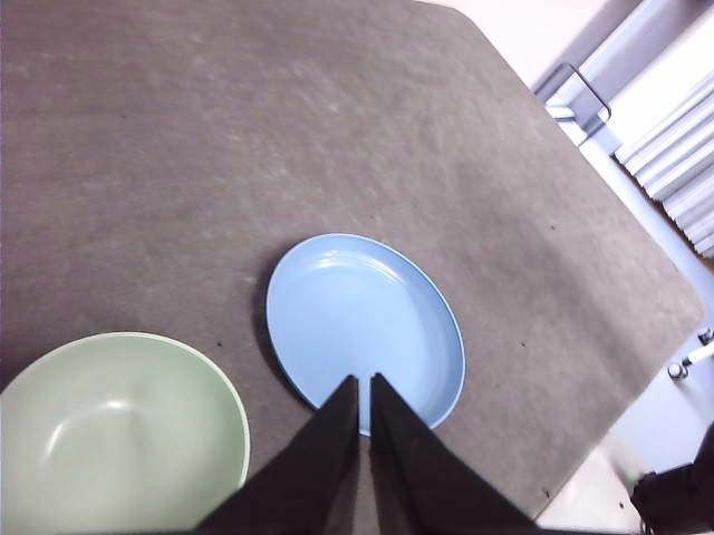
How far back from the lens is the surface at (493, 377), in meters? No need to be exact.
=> 0.53 meters.
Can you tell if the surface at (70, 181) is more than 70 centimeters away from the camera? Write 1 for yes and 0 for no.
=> 0
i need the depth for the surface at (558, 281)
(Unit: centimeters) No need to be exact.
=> 69 centimeters.
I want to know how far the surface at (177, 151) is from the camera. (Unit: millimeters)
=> 483 millimeters.
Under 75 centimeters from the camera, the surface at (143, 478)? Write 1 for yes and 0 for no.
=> 1
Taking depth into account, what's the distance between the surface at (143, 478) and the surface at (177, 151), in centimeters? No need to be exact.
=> 30 centimeters.
